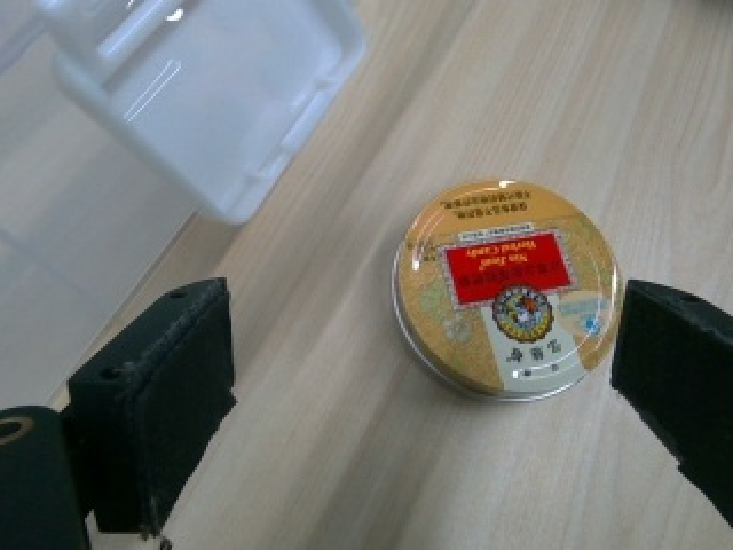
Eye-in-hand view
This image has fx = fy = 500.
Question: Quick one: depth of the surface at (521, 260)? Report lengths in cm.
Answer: I'd estimate 15.1 centimeters.

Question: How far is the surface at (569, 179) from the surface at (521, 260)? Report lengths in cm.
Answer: 6.2 centimeters

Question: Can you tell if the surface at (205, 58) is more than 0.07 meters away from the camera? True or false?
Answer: True.

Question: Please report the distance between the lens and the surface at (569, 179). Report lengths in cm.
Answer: That's 19.3 centimeters.

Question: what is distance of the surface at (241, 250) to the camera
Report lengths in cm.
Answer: It's 17.3 centimeters away.

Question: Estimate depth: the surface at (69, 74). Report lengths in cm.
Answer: Around 9.0 centimeters.

